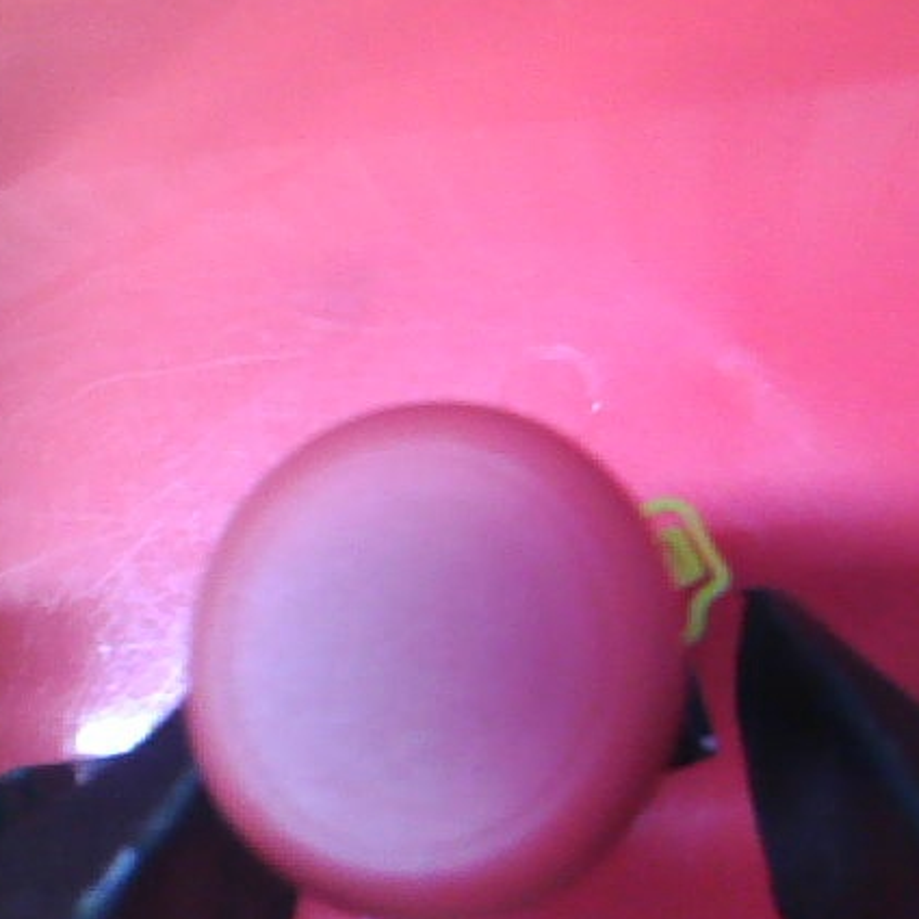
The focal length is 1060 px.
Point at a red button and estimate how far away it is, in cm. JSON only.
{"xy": [438, 666], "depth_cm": 7.4}
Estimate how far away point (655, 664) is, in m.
0.08
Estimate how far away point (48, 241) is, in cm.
18.5
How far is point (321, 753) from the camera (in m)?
0.07
